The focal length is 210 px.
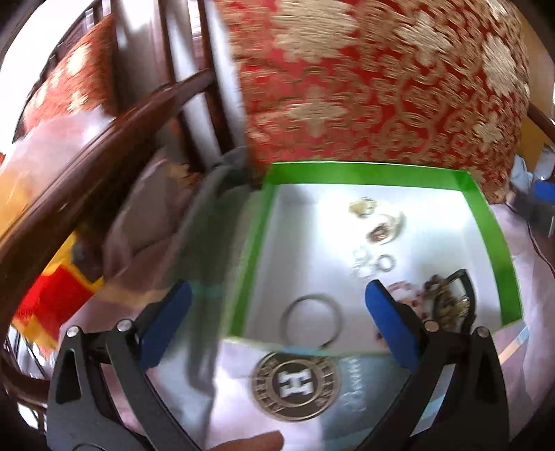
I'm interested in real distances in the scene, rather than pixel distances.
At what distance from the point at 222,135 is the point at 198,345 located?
33.0 cm

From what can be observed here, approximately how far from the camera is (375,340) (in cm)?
16.6

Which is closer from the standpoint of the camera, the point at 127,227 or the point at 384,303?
the point at 384,303

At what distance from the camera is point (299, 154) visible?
238 millimetres

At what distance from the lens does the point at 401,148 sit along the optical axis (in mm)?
201

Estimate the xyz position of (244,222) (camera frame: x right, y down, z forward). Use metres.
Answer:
(-0.044, 0.003, 0.286)

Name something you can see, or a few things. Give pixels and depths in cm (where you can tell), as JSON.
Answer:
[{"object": "metal bangle", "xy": [310, 320]}, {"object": "round logo", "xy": [297, 385], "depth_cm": 15.2}]

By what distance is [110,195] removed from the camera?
133mm

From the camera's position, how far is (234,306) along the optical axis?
149 mm

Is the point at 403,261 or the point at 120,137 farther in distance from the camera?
the point at 403,261

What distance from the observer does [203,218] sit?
0.696ft

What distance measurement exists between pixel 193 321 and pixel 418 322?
0.188 metres

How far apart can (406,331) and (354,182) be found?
0.215 metres

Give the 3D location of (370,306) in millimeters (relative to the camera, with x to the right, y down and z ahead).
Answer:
(49, 45, 98)

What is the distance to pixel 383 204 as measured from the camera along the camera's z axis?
254 millimetres

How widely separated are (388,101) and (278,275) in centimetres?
21.8

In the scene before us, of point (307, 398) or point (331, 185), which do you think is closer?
point (307, 398)

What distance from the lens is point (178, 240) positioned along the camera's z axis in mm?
172
